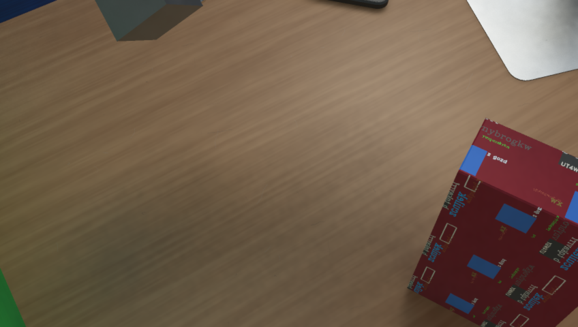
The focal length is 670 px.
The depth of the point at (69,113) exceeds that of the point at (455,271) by 133 millimetres.
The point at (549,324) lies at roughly 403 millimetres from the camera.
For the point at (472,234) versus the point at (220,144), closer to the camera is the point at (472,234).
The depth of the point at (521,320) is 417 millimetres.
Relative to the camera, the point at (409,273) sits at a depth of 475 millimetres.
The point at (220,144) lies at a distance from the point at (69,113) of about 129 millimetres.
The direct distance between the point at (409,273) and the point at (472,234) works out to 113 millimetres.
